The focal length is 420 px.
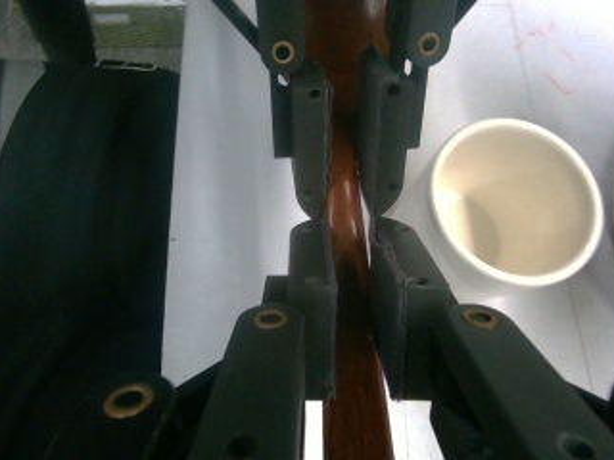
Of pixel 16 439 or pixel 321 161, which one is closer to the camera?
pixel 321 161

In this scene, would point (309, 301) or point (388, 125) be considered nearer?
point (309, 301)

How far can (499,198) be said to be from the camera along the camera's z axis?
7.62 inches

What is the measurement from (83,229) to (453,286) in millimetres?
249

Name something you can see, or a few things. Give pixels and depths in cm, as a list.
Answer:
- small white cup [517, 202]: 18.4 cm

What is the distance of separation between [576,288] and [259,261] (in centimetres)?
16.1

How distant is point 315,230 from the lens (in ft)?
0.293

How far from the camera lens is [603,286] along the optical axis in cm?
21.1

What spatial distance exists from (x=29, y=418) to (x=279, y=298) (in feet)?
0.862

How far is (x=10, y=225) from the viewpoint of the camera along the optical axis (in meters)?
0.272

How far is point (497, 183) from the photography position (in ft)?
0.613

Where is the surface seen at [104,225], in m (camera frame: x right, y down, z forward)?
(-0.144, -0.003, 0.298)

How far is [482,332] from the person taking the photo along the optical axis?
0.065 metres

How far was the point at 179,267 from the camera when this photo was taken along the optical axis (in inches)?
7.81

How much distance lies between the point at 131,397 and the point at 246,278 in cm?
14.2

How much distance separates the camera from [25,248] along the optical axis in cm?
27.4

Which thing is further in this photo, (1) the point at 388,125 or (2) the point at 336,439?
(1) the point at 388,125

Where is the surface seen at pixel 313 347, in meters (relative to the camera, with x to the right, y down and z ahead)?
(0.001, 0.021, 0.074)
